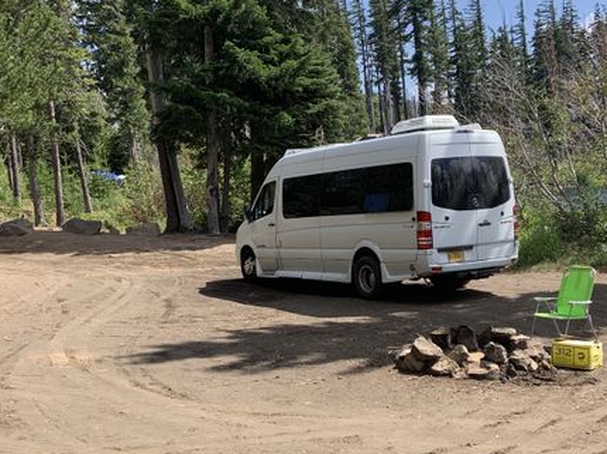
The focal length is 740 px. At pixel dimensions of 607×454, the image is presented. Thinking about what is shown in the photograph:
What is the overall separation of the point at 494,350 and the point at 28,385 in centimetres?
474

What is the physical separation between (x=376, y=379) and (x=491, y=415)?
145 cm

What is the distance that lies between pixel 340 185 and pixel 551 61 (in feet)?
26.4

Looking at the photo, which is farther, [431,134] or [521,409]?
[431,134]

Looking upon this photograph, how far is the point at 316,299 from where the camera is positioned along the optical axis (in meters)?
12.7

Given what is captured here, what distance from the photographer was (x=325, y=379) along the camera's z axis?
24.1ft

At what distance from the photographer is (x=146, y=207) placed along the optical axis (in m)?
32.4

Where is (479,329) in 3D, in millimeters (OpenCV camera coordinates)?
(2195, 1281, 9252)

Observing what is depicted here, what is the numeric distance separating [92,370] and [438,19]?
75.0 metres

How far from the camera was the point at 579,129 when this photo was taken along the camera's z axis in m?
16.7

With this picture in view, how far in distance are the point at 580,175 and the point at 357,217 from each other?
759 centimetres

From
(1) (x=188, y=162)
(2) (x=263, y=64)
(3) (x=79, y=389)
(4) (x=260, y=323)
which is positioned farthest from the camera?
(1) (x=188, y=162)

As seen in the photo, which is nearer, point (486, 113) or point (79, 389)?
point (79, 389)

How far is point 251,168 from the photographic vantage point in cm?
2628

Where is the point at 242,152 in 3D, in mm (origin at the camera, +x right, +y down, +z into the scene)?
(-2008, -2412, 24270)

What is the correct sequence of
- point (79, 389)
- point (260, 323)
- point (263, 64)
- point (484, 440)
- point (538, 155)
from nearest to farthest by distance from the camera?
point (484, 440) → point (79, 389) → point (260, 323) → point (538, 155) → point (263, 64)

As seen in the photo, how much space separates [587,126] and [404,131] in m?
6.60

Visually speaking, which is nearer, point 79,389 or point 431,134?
point 79,389

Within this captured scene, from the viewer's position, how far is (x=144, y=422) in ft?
20.2

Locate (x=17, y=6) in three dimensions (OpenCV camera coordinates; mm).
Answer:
(-6592, -5087, 17195)

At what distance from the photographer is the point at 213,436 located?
5727mm

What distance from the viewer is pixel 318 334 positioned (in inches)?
374

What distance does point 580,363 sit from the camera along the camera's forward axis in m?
7.35
